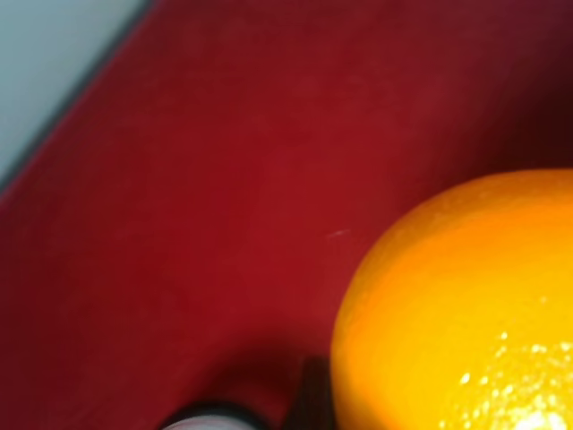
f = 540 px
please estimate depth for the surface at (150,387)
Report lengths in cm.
32.2 cm
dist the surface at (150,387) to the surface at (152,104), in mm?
168 mm
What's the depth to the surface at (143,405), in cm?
32.2 cm
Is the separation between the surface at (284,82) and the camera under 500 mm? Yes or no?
yes
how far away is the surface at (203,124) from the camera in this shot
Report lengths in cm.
32.8 cm
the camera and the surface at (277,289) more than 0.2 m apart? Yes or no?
yes
